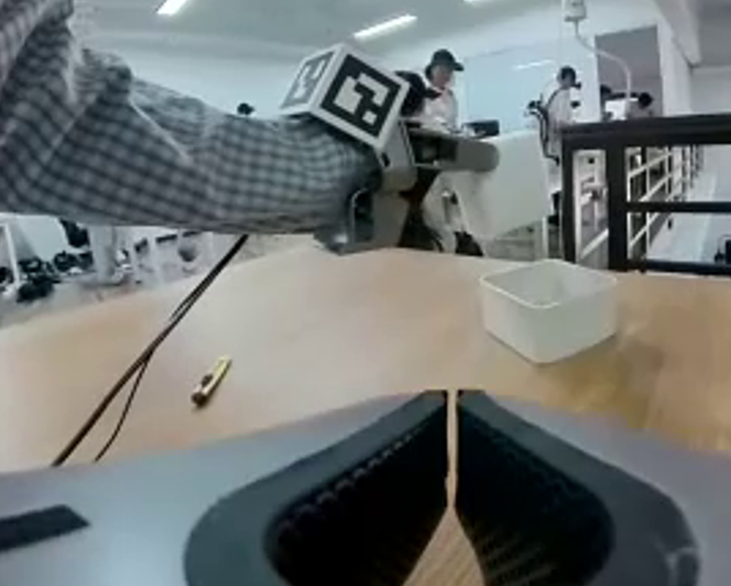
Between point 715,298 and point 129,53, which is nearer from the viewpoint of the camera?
point 715,298

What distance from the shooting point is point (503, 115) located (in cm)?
509.1

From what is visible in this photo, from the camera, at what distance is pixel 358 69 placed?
284 mm

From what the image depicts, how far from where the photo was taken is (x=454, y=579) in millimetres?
226

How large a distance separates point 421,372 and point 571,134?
2.960ft

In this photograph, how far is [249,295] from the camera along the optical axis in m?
0.761

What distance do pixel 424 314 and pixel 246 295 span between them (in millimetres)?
346

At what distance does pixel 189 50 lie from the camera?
515.4cm

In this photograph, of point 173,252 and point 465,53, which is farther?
point 465,53

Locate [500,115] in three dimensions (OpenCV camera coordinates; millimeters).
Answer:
(1822, -2422, 5109)

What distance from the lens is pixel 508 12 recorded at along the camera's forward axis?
4.597 meters

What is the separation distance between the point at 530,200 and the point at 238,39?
6560mm

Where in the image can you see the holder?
[552,306]

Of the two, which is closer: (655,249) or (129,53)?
(655,249)

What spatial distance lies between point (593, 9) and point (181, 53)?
5738 millimetres

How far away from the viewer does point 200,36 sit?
5.153 metres

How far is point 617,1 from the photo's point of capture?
3.778 metres

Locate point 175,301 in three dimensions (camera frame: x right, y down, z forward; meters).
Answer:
(-0.351, 0.023, 0.770)
